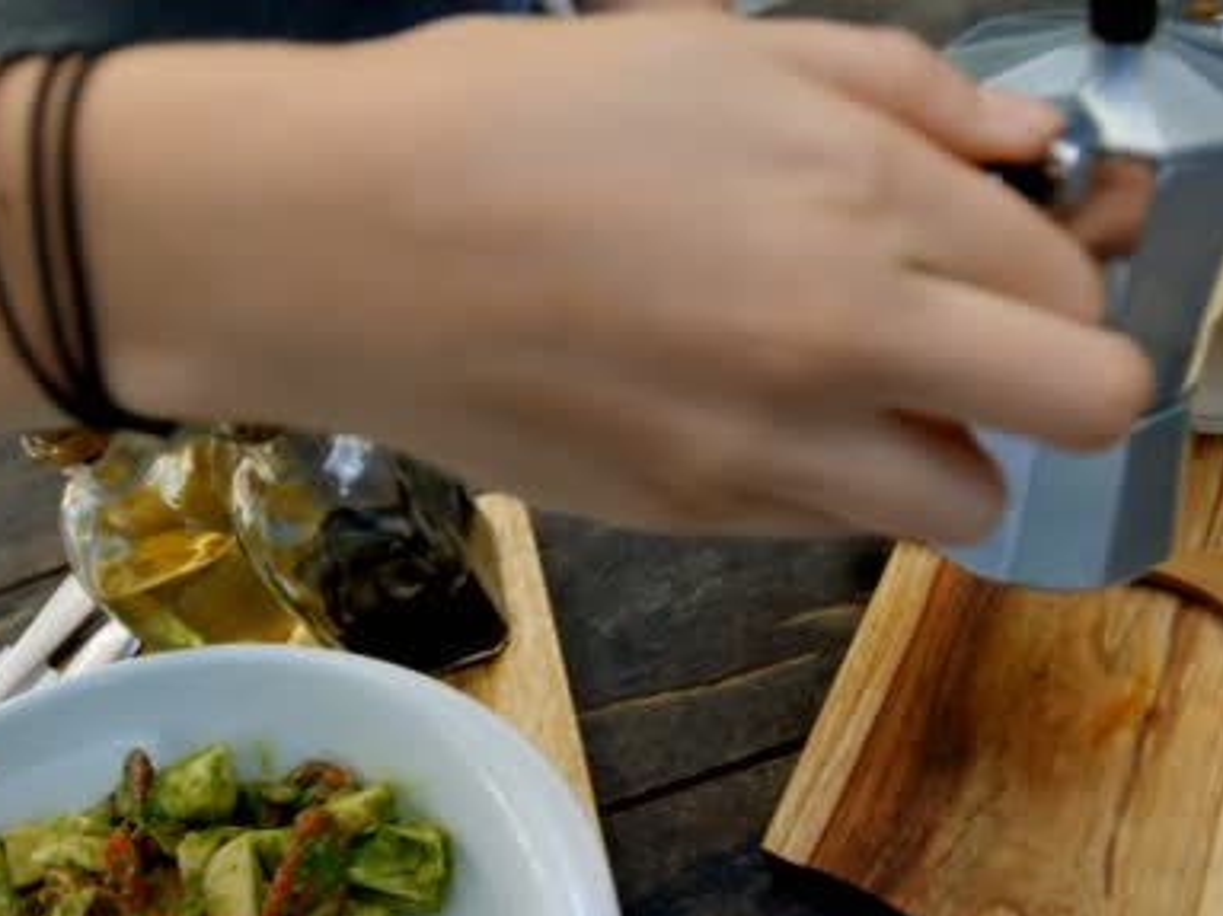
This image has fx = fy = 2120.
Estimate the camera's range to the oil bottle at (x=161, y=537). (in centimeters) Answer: 56.1 centimeters.
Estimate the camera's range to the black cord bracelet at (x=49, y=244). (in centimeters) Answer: 34.4 centimeters.
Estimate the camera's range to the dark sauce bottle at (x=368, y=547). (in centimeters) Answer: 54.9 centimeters.
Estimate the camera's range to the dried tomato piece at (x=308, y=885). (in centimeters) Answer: 51.0 centimeters.
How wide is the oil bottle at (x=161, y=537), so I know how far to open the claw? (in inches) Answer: 2.1 inches.
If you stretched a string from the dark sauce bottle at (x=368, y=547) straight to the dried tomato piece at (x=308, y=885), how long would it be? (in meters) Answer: 0.090 meters.
